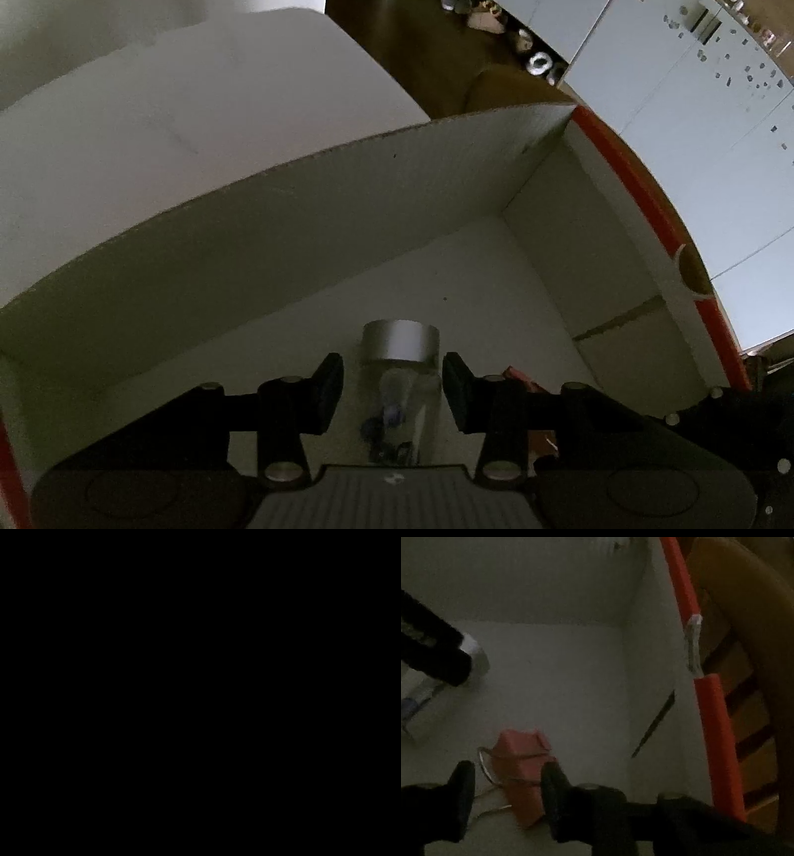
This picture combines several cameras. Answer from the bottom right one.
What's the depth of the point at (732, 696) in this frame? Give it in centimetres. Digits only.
38.2
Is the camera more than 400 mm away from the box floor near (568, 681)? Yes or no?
No.
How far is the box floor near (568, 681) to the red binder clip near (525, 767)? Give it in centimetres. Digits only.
7.3
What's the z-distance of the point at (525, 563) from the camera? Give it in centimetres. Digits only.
23.0
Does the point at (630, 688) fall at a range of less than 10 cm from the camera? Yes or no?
No.
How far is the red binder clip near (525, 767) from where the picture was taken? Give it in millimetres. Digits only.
196
